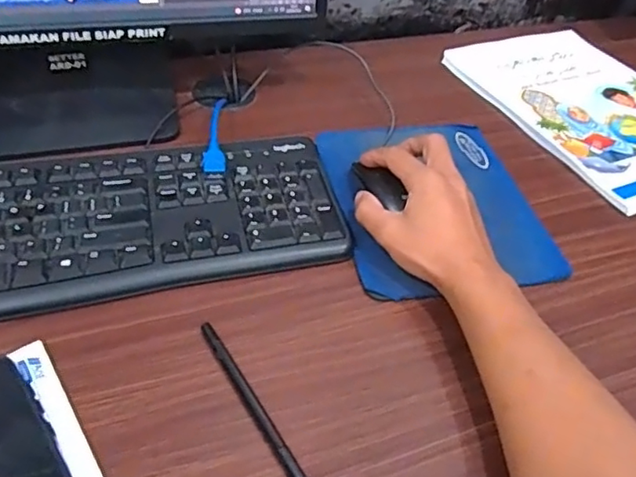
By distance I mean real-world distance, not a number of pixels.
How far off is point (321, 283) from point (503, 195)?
205 mm

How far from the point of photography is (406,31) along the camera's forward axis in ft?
2.579

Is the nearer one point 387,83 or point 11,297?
point 11,297

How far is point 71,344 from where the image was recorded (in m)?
0.398

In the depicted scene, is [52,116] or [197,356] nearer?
[197,356]

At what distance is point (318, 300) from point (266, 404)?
9.0cm

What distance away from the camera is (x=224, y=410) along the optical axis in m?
0.373

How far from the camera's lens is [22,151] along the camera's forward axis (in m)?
0.515

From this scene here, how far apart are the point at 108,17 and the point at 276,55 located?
0.609ft

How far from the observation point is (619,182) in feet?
1.810

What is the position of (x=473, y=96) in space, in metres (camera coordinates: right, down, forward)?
(0.176, -0.162, 0.652)

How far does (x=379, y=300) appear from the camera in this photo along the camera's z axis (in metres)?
0.439

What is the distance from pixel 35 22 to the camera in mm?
505

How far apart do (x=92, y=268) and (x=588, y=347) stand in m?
0.362

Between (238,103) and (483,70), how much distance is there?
0.299 metres

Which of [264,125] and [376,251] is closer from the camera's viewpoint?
[376,251]

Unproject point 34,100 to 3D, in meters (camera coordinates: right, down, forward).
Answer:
(-0.273, -0.134, 0.562)

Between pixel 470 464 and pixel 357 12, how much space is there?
0.570 m

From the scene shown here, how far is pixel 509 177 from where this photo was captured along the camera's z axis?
0.557 meters

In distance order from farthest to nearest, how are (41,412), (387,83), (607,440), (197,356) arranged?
(387,83)
(197,356)
(41,412)
(607,440)

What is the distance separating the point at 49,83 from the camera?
1.874 ft

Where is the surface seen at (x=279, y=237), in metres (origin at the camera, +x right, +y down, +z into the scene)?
(-0.030, -0.002, 0.454)

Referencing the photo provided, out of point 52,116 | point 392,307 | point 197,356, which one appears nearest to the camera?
point 197,356
